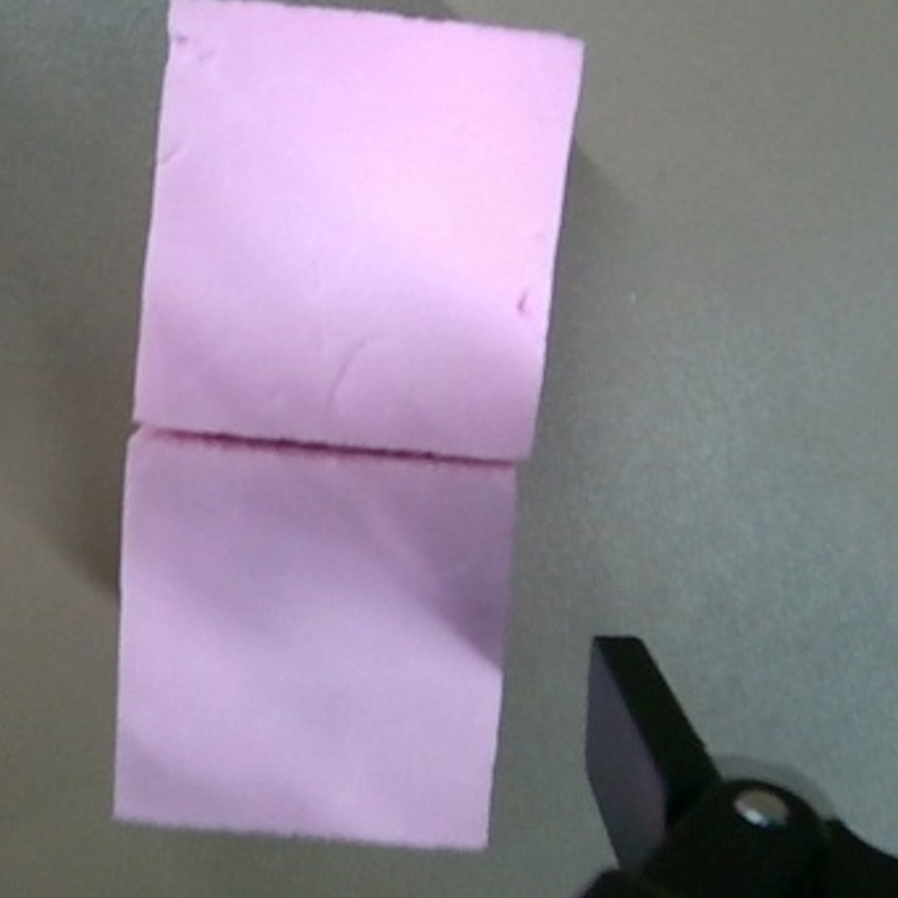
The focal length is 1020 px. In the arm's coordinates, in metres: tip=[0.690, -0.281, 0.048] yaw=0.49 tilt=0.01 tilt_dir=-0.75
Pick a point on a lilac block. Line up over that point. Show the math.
Lilac block: at (313, 594)
Spot straight below the gripper: (290, 687)
Gap right in the picture ≈ 0.004 m
Gap up in the picture ≈ 0.018 m
Picture right, in the arm's axes = (cos(yaw), sin(yaw)) = (cos(0.49), sin(0.49)) = (0.882, 0.471)
Picture up, in the arm's axes = (-sin(yaw), cos(yaw)) = (-0.471, 0.882)
Move = gap right · picture right + gap up · picture up = 0.004 · (0.882, 0.471) + 0.018 · (-0.471, 0.882) = (-0.005, 0.018) m
Target = tip + move = (0.690, -0.281) + (-0.005, 0.018) = (0.685, -0.263) m
Distance to move = √((-0.005)² + 0.018²) = 0.019 m
Lined up to begin with (within 0.02 m)? 0.019 < 0.02, so yes
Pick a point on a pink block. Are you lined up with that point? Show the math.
Pink block: at (361, 174)
Spot straight below the gripper: (290, 687)
Gap right in the picture ≈ 0.013 m
Gap up in the picture ≈ 0.082 m
Picture right, in the arm's axes = (cos(yaw), sin(yaw)) = (cos(0.49), sin(0.49)) = (0.882, 0.471)
Picture up, in the arm's axes = (-sin(yaw), cos(yaw)) = (-0.471, 0.882)
Move = gap right · picture right + gap up · picture up = 0.013 · (0.882, 0.471) + 0.082 · (-0.471, 0.882) = (-0.027, 0.078) m
Target = tip + move = (0.690, -0.281) + (-0.027, 0.078) = (0.663, -0.203) m
Distance to move = √((-0.027)² + 0.078²) = 0.083 m
Lined up (within 0.02 m)? 0.083 ≥ 0.02, so no
